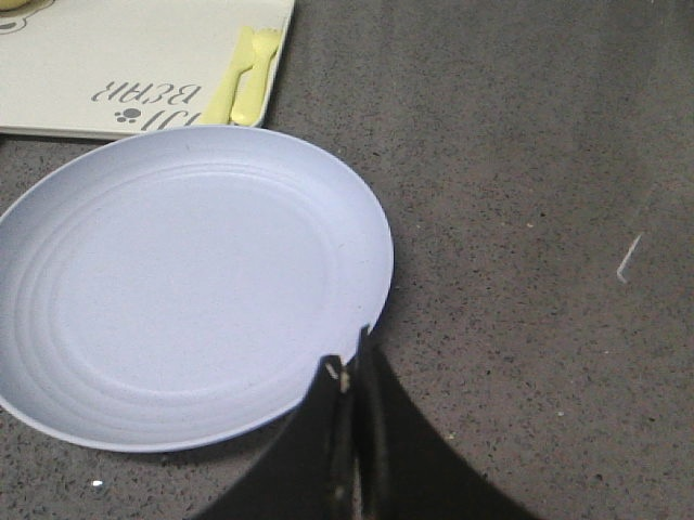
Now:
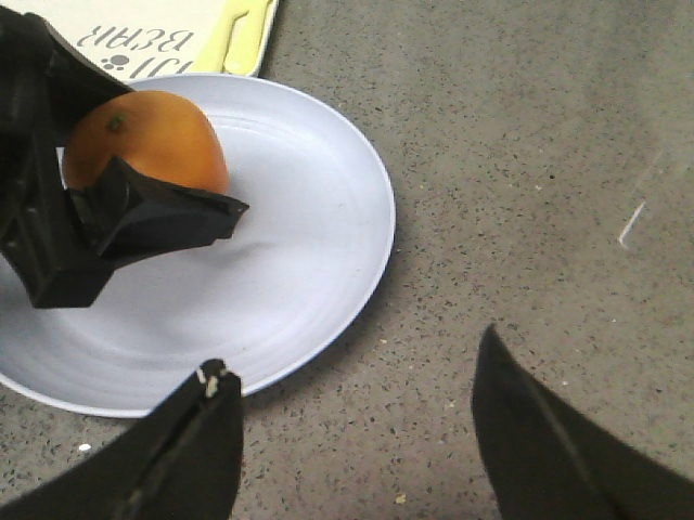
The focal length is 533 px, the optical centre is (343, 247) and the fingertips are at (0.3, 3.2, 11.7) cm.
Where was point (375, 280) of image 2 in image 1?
[376, 316]
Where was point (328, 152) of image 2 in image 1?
[328, 195]
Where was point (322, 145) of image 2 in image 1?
[322, 189]
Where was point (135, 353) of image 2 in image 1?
[145, 391]
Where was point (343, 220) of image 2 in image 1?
[344, 259]
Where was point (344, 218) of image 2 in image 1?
[345, 257]
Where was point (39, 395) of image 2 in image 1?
[57, 432]
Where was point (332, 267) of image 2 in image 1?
[334, 304]
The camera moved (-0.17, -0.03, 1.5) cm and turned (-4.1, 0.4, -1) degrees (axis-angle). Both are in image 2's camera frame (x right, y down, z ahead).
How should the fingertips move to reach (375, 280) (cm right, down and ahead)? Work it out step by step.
Same point in image 1: (376, 316)
Lens distortion: small
With the camera's turn undone = (376, 316) rotated by (4.1, -0.4, 1) degrees = (371, 278)
Shift in x = 371 - 375 = -4 px, too small to triangulate
Depth ~ 25.4 cm
Right of the camera = (x - centre x) * depth / focal length = (375 - 343) * 25.4 / 533 = 1.5 cm
Down from the camera = (y - centre y) * depth / focal length = (280 - 247) * 25.4 / 533 = 1.6 cm
Offset = (right, down, depth) - fingertips = (1.5, 1.6, 25.4) - (0.3, 3.2, 11.7) = (1.2, -1.6, 13.7) cm
Between the fingers? no
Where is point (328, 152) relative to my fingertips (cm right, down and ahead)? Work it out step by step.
Same point in image 1: (328, 195)
Lens distortion: small
With the camera's turn undone = (328, 195) rotated by (4.1, -0.4, 1) degrees = (325, 156)
Shift in y = 156 - 152 = 4 px, too small to triangulate
Depth ~ 33.0 cm
Right of the camera = (x - centre x) * depth / focal length = (328 - 343) * 33.0 / 533 = -0.9 cm
Down from the camera = (y - centre y) * depth / focal length = (152 - 247) * 33.0 / 533 = -5.9 cm
Offset = (right, down, depth) - fingertips = (-0.9, -5.9, 33.0) - (0.3, 3.2, 11.7) = (-1.2, -9.1, 21.3) cm
Between the fingers? no
